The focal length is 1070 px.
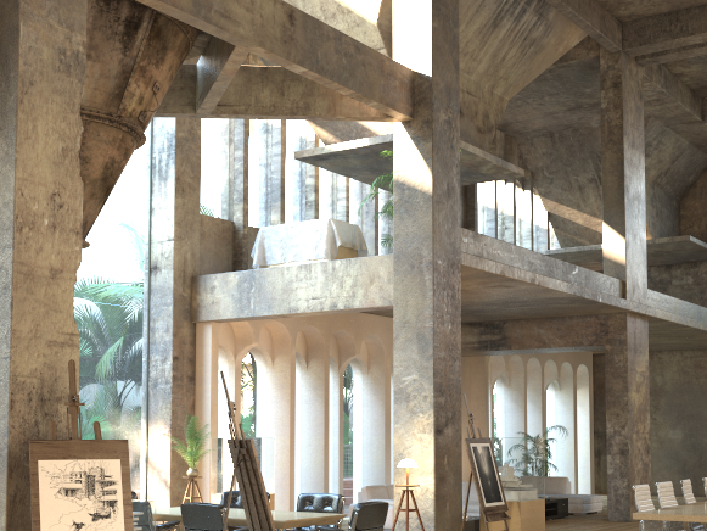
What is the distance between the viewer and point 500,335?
21.2m

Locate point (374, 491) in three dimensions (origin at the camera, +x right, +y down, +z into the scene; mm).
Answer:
(352, 3846, 17981)

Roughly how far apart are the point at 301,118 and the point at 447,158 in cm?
199

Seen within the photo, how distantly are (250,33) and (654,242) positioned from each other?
650 inches

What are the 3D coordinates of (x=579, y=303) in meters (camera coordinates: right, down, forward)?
(3.93, 0.67, 18.50)

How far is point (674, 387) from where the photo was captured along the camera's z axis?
28.2 m

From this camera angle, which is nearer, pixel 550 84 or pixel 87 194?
pixel 87 194

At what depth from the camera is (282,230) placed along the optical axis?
16581 millimetres

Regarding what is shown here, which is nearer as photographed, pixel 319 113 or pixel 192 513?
pixel 192 513

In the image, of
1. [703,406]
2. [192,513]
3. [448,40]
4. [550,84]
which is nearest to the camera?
[192,513]

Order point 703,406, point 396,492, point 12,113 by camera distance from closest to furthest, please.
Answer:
point 12,113
point 396,492
point 703,406

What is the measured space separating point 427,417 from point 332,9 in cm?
691

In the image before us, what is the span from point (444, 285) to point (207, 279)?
4.28 meters

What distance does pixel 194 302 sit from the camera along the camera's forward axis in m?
16.6

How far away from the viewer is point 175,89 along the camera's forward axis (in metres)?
14.0

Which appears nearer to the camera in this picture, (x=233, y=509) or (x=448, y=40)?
(x=233, y=509)

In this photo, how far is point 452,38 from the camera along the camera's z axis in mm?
14631

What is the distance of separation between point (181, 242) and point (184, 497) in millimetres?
3882

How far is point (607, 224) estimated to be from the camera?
2019cm

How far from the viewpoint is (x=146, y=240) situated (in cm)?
5155

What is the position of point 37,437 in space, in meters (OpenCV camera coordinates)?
(-2.29, 1.25, 7.69)

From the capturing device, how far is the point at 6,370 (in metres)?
7.58

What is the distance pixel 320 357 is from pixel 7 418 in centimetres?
1148
